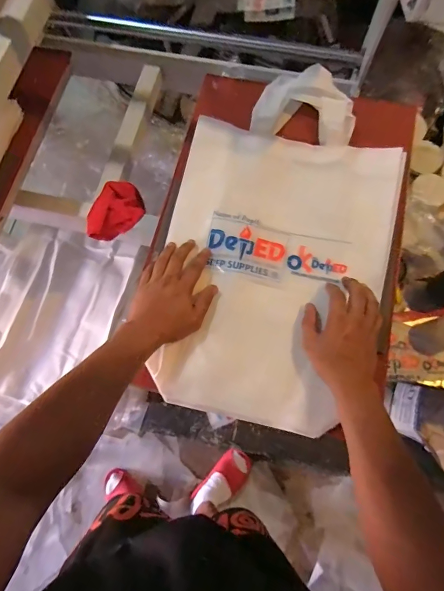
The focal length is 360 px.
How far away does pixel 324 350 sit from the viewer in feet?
1.641

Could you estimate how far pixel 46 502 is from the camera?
34.9 centimetres

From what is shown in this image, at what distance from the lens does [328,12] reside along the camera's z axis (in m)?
0.881

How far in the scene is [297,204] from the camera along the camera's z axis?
60.1 cm

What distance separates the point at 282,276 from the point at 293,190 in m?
0.155

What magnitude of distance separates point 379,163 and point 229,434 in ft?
3.484

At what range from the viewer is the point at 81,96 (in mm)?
1111

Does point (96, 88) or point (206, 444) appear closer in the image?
point (96, 88)

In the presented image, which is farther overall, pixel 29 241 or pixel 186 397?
pixel 29 241

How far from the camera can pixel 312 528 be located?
1275 mm

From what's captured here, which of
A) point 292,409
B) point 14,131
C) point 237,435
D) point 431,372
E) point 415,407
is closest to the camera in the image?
point 292,409

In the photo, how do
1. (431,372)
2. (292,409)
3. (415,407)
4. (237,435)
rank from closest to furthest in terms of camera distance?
(292,409), (431,372), (415,407), (237,435)

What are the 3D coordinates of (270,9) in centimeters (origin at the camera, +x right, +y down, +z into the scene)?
(11.4, -66.8, 83.7)

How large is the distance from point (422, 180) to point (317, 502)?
3.684 ft

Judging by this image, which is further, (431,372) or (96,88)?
(96,88)

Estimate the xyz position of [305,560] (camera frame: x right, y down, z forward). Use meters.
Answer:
(0.293, 0.933, 1.258)

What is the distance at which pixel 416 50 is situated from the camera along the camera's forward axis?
1.082 m

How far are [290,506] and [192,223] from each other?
3.903 ft

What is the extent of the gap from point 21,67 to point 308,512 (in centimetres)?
150.7

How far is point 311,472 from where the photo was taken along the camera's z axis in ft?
4.334

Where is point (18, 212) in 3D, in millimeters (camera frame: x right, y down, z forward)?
(-580, -235, 1018)

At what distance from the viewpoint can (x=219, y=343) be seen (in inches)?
21.32

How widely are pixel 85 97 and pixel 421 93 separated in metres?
1.092
